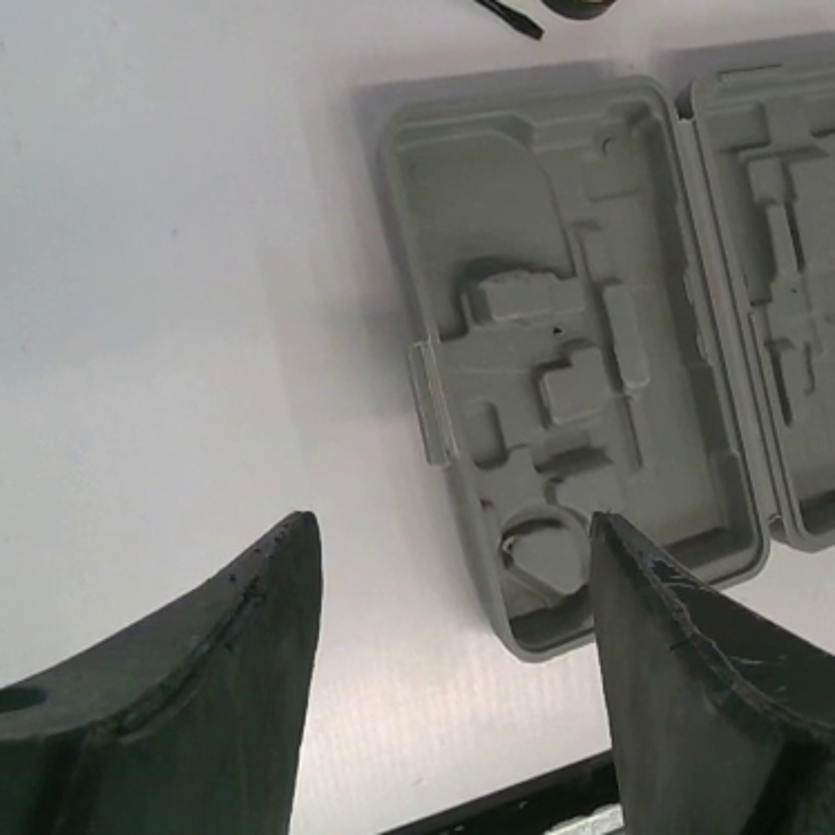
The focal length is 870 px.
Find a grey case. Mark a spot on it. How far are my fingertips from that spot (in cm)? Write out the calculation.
Where the fingertips would meet: at (453, 534), depth ≈ 14.9 cm
Grey case: at (695, 329), depth ≈ 34.6 cm
Ahead = object depth − fingertip depth = 34.6 − 14.9 = 19.7 cm
Right of the fingertips ≈ 9.3 cm
Down from the fingertips ≈ -5.7 cm
Straight-line distance = √(ahead² + right² + down²) = √(19.7² + 9.3² + (-5.7)²) = 22.5 cm
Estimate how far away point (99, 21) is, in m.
0.28
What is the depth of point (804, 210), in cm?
36.5
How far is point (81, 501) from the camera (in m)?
0.28
